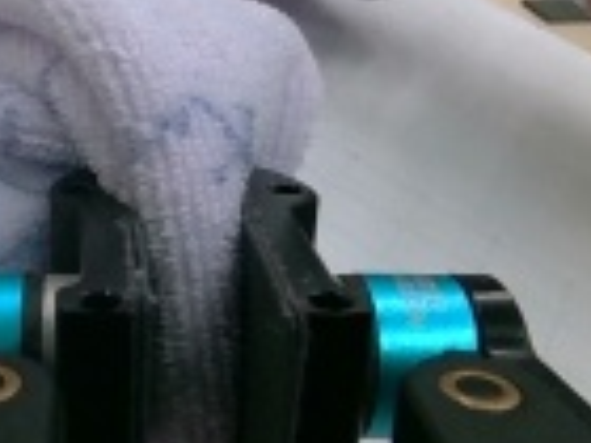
What's the distance to the towel near column 35, row 52 from the camera position?
About 0.112 m
